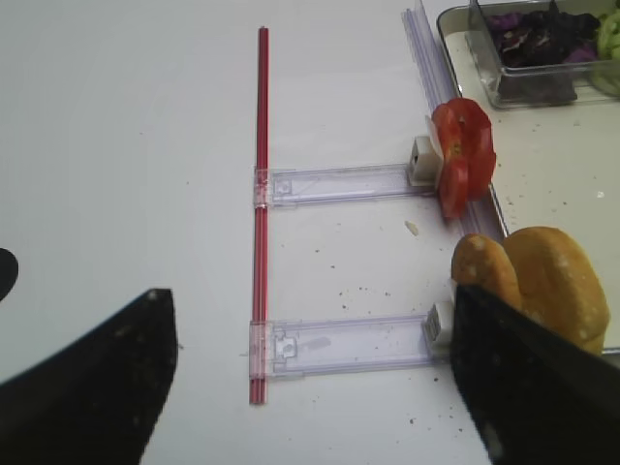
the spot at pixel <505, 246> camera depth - 302mm
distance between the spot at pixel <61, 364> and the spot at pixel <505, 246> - 276mm
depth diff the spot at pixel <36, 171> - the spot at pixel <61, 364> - 357mm
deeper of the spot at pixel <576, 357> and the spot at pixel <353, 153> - the spot at pixel <353, 153>
